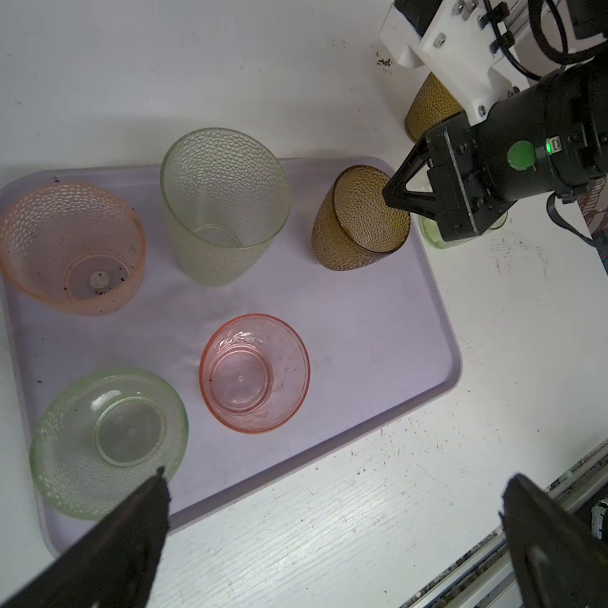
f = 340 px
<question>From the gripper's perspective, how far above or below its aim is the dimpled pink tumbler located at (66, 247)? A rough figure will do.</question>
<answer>up by 5 mm</answer>
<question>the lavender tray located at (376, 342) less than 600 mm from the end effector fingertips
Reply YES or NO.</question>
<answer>YES</answer>
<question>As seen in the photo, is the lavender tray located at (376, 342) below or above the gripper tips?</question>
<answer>above</answer>
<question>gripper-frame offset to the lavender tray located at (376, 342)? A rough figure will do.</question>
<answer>right by 48 mm, then down by 115 mm, then forward by 240 mm</answer>
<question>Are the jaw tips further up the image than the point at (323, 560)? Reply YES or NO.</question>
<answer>YES</answer>
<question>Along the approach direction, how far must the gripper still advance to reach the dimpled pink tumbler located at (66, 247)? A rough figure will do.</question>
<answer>180 mm</answer>
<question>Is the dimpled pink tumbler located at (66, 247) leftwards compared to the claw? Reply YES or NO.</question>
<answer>YES</answer>
